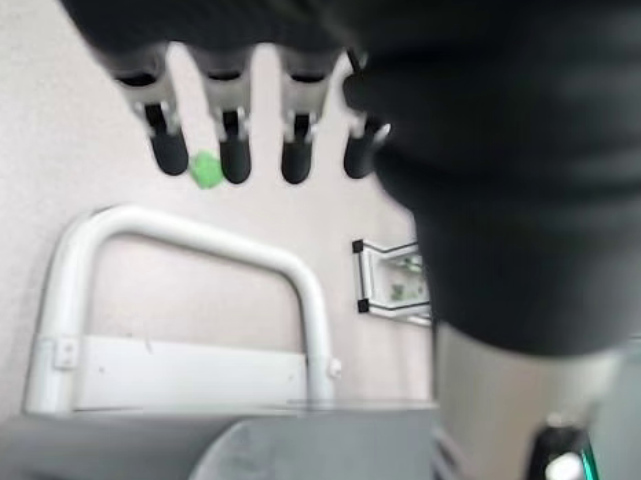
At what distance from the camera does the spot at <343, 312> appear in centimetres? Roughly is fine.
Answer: 105 centimeters.
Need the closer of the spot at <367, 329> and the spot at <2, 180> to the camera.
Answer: The spot at <2, 180>.
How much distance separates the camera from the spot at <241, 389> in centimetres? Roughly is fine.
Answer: 70 centimeters.
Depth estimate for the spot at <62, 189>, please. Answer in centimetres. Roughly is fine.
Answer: 62 centimeters.
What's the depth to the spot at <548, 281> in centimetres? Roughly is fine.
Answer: 6 centimeters.
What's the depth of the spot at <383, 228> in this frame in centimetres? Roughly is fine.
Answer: 136 centimeters.
